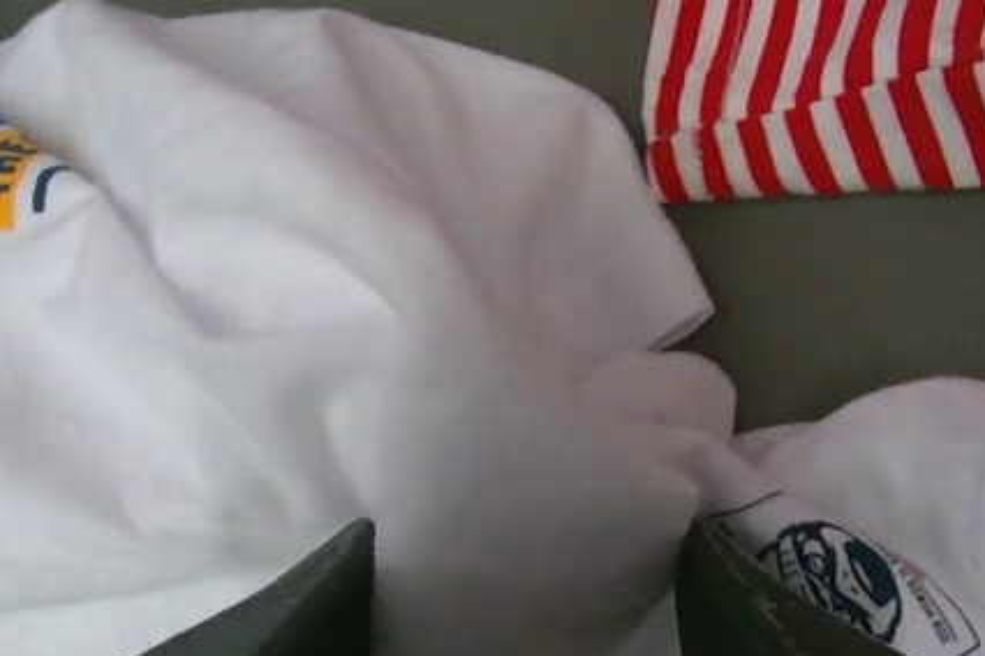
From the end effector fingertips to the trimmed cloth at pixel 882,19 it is 11.1 cm.
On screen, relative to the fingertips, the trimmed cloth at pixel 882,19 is higher.
